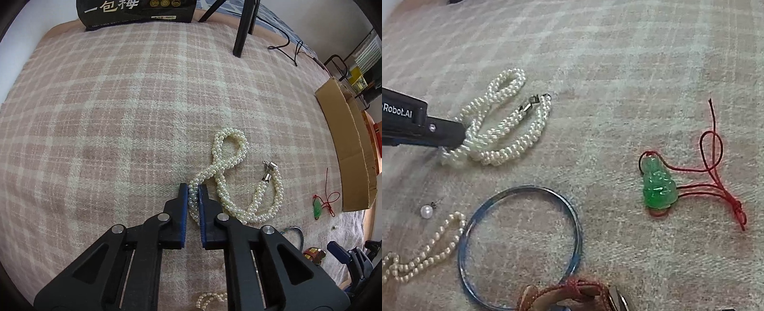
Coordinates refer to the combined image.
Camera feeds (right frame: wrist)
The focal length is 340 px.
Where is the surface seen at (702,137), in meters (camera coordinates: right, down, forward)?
(0.070, -0.011, 0.175)

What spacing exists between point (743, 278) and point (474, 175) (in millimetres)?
167

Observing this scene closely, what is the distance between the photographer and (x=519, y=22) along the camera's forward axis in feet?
1.138

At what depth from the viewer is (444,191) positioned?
212 mm

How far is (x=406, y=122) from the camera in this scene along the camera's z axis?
0.165m

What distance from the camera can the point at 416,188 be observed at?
0.738 ft

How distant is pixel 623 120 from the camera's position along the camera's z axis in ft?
0.657

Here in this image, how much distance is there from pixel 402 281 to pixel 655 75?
20.8 centimetres

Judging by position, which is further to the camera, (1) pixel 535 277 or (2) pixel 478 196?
(2) pixel 478 196

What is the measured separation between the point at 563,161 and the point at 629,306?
0.313ft

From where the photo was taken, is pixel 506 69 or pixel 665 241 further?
pixel 506 69

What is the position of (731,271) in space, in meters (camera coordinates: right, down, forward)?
(0.067, 0.048, 0.127)

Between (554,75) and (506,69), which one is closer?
(554,75)

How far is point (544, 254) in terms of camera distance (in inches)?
6.33

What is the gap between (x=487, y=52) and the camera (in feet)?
1.047

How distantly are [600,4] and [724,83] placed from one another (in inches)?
6.98

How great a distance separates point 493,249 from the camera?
172 mm
